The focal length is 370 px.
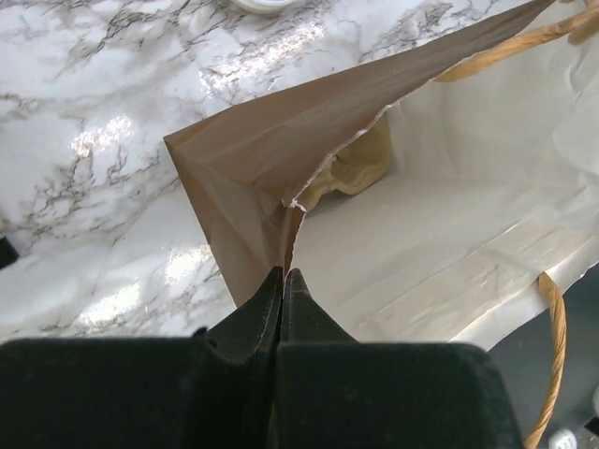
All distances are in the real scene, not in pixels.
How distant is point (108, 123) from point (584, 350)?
0.77m

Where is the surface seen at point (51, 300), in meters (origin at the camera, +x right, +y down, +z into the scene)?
(-0.230, 0.066, 0.333)

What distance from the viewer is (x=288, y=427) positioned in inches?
1.14

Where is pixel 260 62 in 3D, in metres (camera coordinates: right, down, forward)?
(-0.040, -0.162, 0.355)

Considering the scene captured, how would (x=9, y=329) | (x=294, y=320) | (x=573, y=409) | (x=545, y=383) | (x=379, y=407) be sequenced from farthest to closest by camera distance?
(x=573, y=409) > (x=545, y=383) > (x=9, y=329) > (x=294, y=320) > (x=379, y=407)

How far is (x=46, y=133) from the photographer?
307 millimetres

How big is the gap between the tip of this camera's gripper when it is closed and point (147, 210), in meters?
0.24

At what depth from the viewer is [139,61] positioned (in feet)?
1.05

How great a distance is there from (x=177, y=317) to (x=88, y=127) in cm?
19.8

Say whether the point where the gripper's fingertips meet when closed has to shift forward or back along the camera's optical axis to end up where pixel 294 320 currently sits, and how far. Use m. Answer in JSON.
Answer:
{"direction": "back", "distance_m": 0.060}

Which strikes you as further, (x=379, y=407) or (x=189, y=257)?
(x=189, y=257)

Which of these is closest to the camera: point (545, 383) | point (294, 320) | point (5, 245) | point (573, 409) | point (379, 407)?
point (379, 407)

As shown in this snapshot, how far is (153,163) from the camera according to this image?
0.34 metres

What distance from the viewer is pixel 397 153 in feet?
1.25

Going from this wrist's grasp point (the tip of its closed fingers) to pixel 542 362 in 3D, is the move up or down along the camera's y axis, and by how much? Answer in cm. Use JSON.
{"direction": "down", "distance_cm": 19.4}

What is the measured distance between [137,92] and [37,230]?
0.492 feet

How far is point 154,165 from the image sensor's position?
0.34 m

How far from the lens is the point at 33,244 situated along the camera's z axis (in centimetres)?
31.9

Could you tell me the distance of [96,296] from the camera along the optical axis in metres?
0.35

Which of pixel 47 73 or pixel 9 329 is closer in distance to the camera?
pixel 47 73

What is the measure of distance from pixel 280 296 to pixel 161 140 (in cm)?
28.0

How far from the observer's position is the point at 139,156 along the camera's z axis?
1.100 feet

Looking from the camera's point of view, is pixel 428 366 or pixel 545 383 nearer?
pixel 428 366

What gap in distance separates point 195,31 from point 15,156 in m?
0.19

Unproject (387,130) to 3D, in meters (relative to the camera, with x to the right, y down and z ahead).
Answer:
(0.088, -0.102, 0.380)

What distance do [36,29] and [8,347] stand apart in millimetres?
361

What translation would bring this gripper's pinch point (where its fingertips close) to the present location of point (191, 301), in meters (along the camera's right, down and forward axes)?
(-0.108, 0.056, 0.229)
